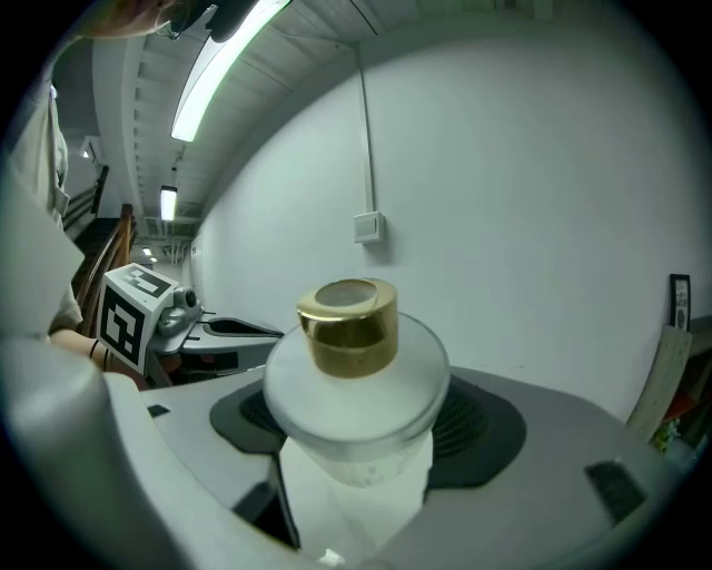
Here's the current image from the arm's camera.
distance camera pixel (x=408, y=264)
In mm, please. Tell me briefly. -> 473 millimetres, roughly.
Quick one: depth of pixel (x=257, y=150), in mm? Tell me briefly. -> Roughly 956 millimetres.
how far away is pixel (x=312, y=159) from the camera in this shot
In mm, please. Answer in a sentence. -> The depth is 653 millimetres.
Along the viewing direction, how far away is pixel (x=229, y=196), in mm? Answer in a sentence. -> Its depth is about 1263 millimetres.
